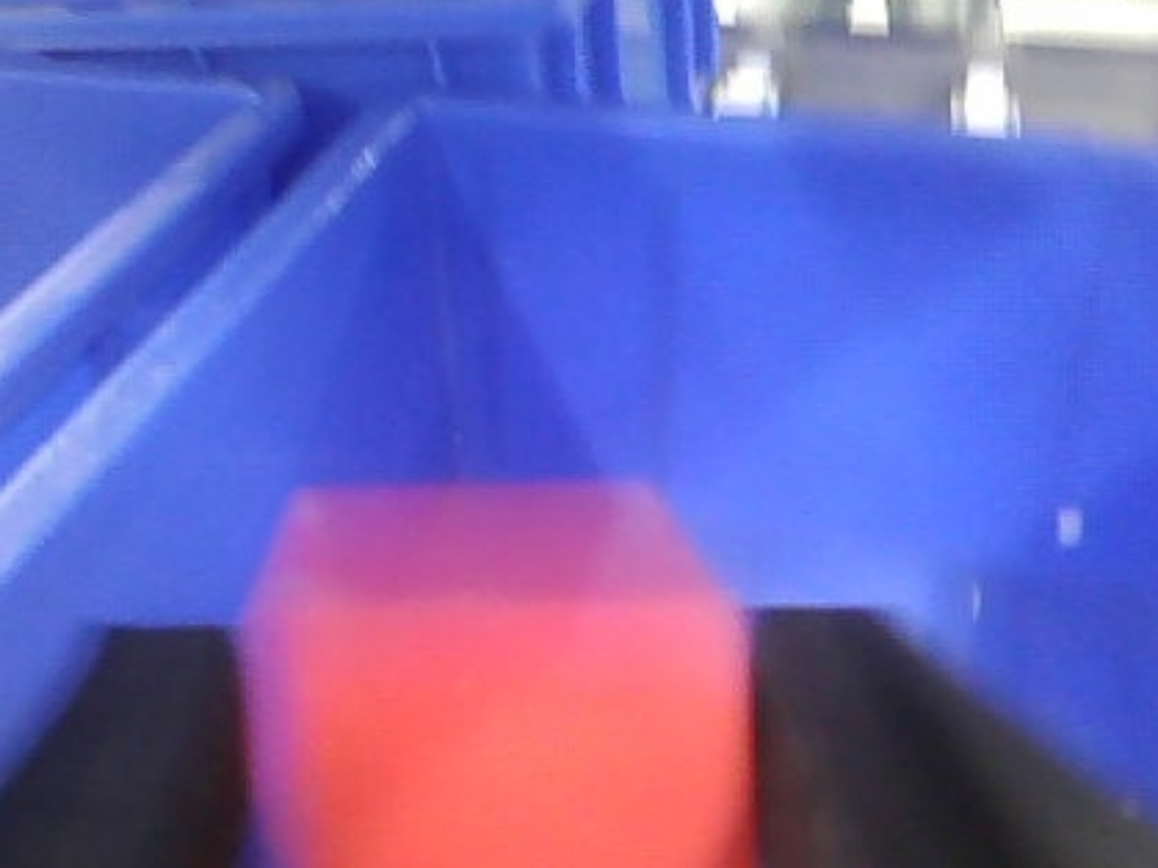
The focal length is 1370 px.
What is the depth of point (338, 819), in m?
0.097
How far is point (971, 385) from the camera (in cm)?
46.6
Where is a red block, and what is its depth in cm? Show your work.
Pixel: (498, 678)
Endpoints: (252, 772), (750, 761)
Apparent span = sqrt((750 - 252)**2 + (772 - 761)**2) = 498 px
Actual span ~ 3.6 cm
Distance = focal length * actual span / apparent span = 1370 * 3.6 / 498 = 9.9 cm
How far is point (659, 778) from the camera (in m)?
0.098
